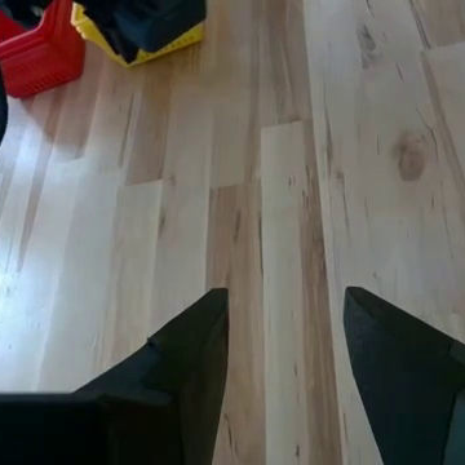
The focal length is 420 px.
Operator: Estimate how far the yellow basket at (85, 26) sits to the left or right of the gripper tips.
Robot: left by 16.8 centimeters
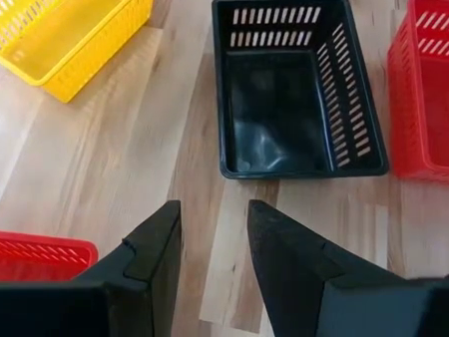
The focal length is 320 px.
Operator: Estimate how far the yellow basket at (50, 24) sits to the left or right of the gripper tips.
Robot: left by 15.3 centimeters
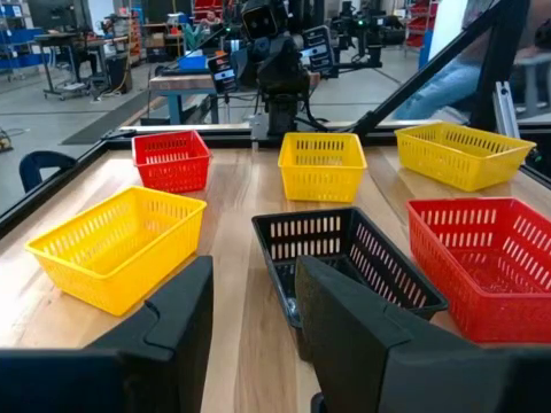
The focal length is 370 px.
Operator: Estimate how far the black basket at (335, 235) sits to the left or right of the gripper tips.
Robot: right by 10.6 centimeters
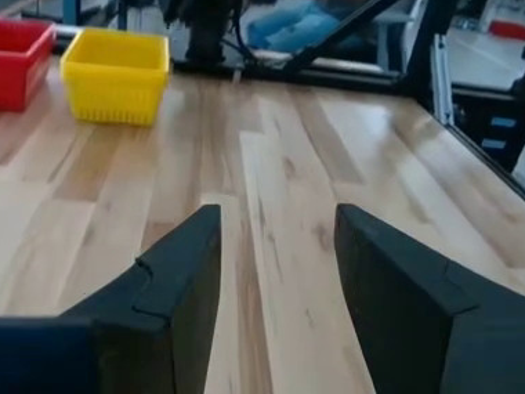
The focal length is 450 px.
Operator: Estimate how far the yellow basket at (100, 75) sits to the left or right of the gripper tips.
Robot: left by 16.7 centimeters
